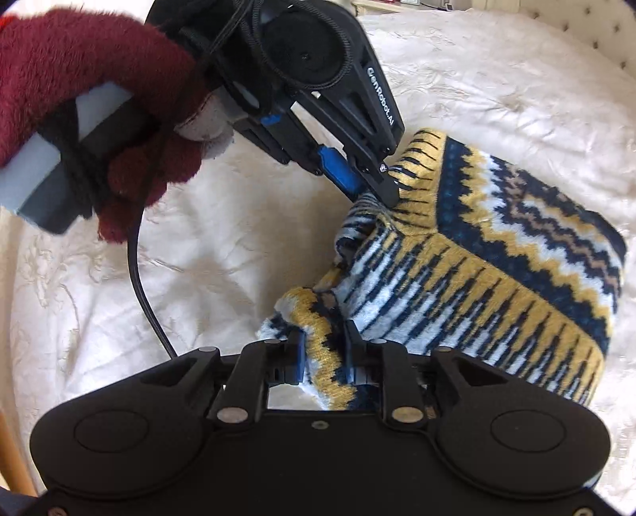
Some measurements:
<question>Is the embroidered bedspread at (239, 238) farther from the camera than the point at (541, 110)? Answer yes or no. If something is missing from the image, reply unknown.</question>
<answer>No.</answer>
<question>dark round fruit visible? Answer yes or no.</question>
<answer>No.</answer>
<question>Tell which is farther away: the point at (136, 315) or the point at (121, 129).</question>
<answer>The point at (136, 315).</answer>
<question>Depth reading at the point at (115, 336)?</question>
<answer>15.3cm.</answer>
